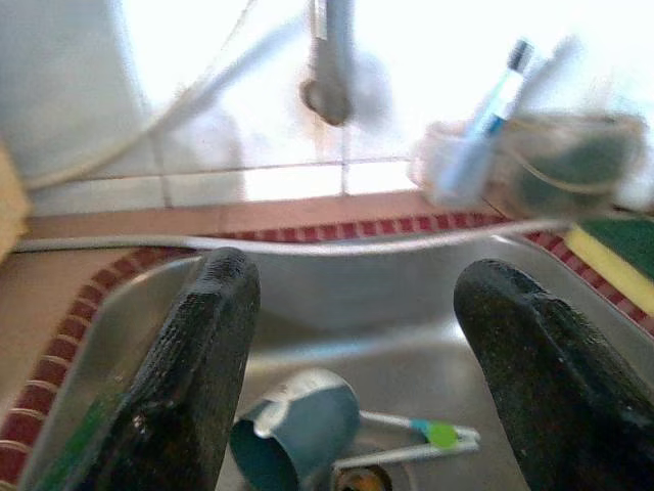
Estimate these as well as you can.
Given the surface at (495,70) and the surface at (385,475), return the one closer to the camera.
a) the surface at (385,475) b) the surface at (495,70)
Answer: a
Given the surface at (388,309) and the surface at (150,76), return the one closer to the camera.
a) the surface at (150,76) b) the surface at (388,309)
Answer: a
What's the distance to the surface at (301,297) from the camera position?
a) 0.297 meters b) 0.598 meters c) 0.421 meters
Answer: c
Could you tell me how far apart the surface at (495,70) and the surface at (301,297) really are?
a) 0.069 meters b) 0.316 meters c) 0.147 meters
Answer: b
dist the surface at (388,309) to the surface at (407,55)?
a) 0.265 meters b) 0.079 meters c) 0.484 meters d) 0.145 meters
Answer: a
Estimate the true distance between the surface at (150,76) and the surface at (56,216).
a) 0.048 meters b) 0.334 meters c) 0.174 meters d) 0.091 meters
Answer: c
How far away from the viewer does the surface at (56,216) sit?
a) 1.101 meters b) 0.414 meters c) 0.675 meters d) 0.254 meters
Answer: b
